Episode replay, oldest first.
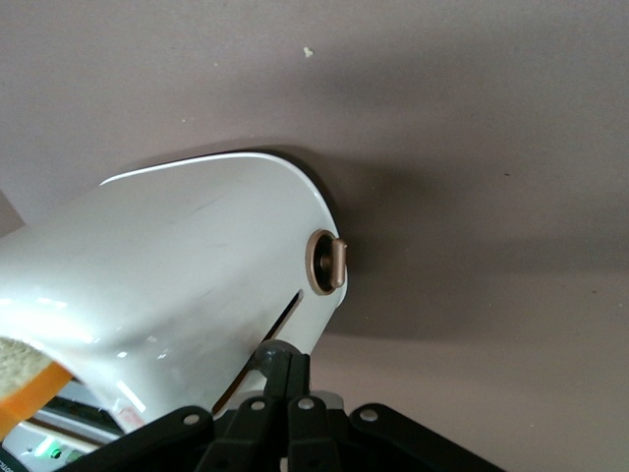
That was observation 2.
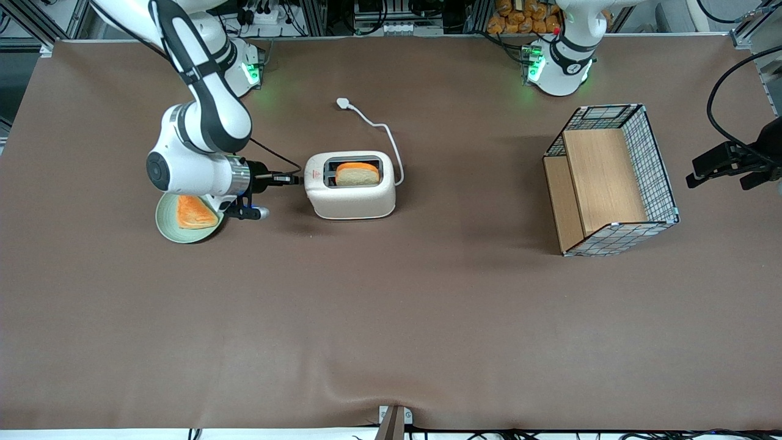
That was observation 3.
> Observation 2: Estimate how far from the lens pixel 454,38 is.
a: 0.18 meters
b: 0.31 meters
a
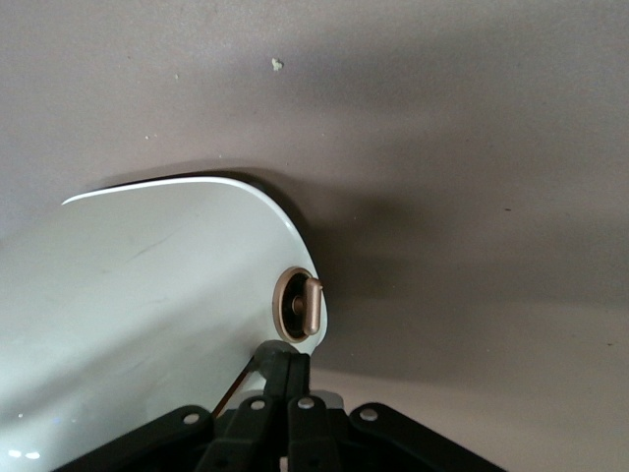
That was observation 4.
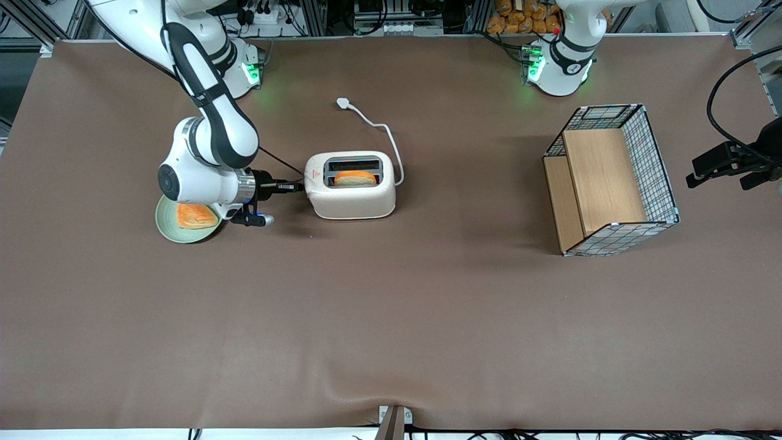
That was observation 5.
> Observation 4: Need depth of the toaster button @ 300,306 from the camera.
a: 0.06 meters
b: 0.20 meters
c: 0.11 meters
b
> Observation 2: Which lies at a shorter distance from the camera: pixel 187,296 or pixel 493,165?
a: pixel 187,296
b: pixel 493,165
a
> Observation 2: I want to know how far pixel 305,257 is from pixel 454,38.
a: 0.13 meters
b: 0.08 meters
a
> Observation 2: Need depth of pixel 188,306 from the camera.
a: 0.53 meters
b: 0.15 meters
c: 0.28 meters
b
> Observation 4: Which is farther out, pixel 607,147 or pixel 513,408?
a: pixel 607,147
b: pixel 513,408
b
